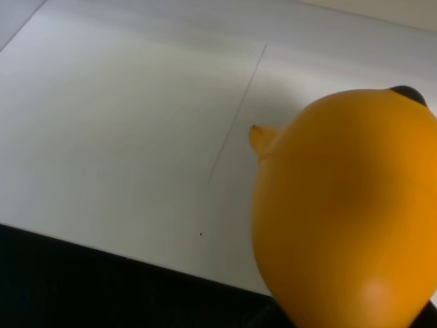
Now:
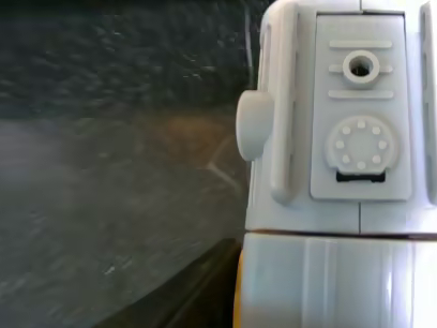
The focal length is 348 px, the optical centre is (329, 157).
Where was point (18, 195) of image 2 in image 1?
out of view
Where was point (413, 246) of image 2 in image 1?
moved
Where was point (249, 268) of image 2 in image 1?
moved
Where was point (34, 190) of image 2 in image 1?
out of view
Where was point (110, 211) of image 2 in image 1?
out of view
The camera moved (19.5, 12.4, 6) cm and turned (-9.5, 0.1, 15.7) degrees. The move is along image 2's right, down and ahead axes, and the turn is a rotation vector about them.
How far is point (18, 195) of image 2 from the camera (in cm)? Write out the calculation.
Same point in image 1: out of view, so can't triangulate
Depth ≈ 18.2 cm
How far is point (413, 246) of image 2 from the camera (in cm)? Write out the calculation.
Same point in image 1: it moved, so can't triangulate
Depth ≈ 7.0 cm
